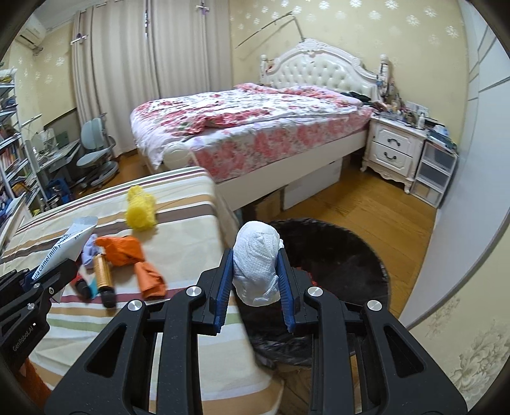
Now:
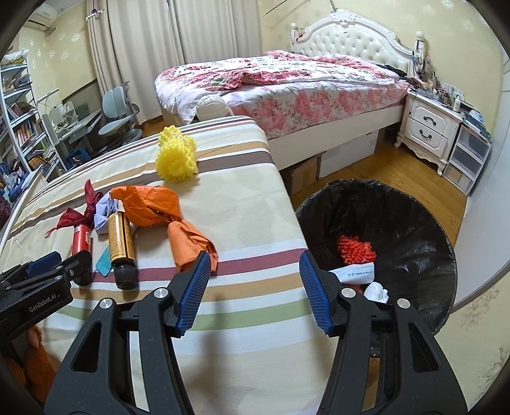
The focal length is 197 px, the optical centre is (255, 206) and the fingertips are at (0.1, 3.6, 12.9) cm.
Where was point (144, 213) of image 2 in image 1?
[118, 257]
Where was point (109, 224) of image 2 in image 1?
[95, 262]
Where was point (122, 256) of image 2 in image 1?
[105, 285]
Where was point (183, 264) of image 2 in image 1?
[144, 291]
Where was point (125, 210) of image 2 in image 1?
[106, 254]
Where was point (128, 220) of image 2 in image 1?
[107, 260]
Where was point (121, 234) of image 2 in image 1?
[104, 270]
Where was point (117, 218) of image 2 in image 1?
[100, 259]
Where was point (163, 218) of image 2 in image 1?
[131, 260]
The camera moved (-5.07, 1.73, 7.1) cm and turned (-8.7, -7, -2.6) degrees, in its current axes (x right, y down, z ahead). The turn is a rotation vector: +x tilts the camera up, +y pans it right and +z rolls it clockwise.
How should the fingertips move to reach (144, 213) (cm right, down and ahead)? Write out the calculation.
Same point in image 1: (118, 257)
Lens distortion: too large to triangulate
Depth: about 14.9 cm
Right of the camera: about -9.5 cm
Down from the camera: about 0.6 cm
Offset = (right, down, depth) - fingertips = (-9.5, 0.6, 14.9) - (0.1, 3.6, 12.9) = (-9.6, -3.0, 2.0) cm
Is that point where the fingertips would close? no
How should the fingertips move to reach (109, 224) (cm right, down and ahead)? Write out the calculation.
Same point in image 1: (95, 262)
Lens distortion: too large to triangulate
Depth: about 14.4 cm
Right of the camera: about -13.4 cm
Down from the camera: about 1.7 cm
Offset = (right, down, depth) - fingertips = (-13.4, 1.7, 14.4) - (0.1, 3.6, 12.9) = (-13.5, -1.9, 1.5) cm
Is that point where the fingertips would close? no
